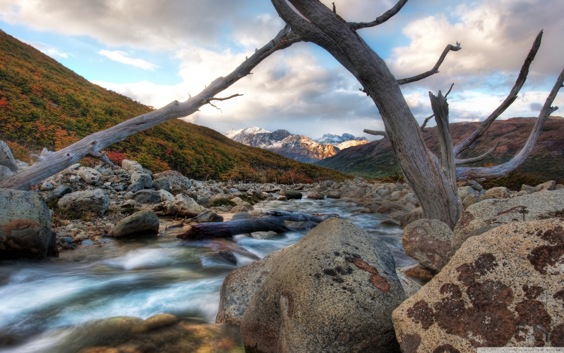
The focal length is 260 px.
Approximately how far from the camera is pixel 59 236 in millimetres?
5727

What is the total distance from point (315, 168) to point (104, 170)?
44572 millimetres

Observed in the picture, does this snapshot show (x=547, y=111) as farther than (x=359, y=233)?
Yes

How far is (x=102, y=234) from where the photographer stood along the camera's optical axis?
6.40 metres

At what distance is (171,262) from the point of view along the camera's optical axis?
5422mm

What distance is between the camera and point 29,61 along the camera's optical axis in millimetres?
29172

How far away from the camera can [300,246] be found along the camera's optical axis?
275 cm

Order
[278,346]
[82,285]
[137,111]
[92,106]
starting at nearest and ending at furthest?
[278,346]
[82,285]
[92,106]
[137,111]

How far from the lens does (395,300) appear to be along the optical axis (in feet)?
6.81

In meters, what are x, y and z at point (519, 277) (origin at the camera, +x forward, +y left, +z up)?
(1.41, -1.29, -0.55)

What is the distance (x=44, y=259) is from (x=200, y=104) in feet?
16.6

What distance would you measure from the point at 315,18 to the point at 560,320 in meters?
3.99

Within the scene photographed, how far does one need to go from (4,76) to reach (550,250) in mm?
31733

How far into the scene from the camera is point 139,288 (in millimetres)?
4258

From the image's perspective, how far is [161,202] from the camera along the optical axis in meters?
9.68

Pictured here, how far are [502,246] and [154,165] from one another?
2115cm

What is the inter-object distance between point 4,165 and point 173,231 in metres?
5.35

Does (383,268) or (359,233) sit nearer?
(383,268)

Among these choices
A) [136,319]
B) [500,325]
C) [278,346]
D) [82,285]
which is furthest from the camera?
[82,285]

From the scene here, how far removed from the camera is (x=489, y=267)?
1519mm

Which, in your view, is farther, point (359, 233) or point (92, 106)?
point (92, 106)

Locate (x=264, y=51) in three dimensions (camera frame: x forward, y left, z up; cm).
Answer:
(753, 51, 362)

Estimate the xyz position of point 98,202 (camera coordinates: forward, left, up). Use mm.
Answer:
(7328, 5179, -724)
